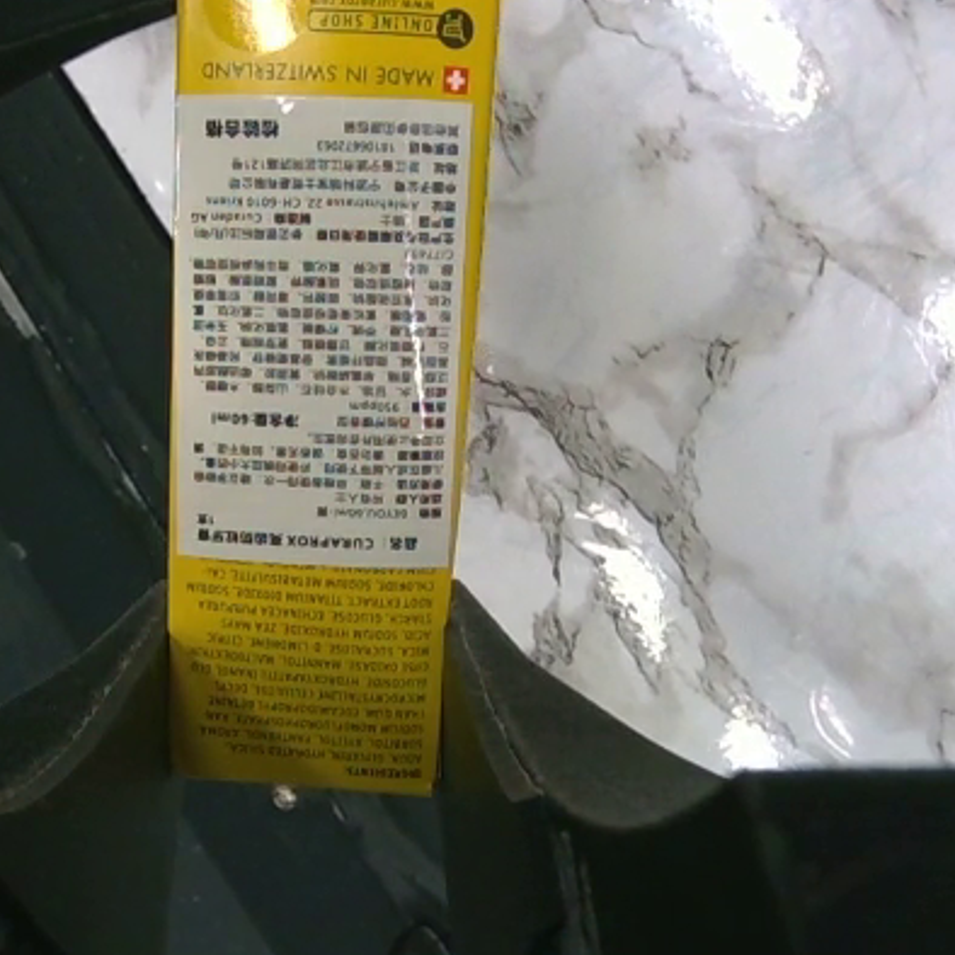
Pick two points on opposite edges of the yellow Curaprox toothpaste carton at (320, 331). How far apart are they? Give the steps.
True size ~ 3.4 cm
Edge pixels: (175, 324), (470, 340)
Apparent size = sqrt((470 - 175)**2 + (340 - 324)**2) = 295 px
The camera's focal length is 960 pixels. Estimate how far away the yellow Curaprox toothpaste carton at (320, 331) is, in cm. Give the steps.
Distance from the camera = focal length * true size / apparent size = 960 * 3.4 / 295 = 11.1 cm
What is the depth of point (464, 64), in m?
0.104
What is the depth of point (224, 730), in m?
0.121
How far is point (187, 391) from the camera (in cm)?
11.2
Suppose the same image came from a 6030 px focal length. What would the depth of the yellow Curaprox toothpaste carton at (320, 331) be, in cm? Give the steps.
Distance from the camera = focal length * true size / apparent size = 6030 * 3.4 / 295 = 69.5 cm
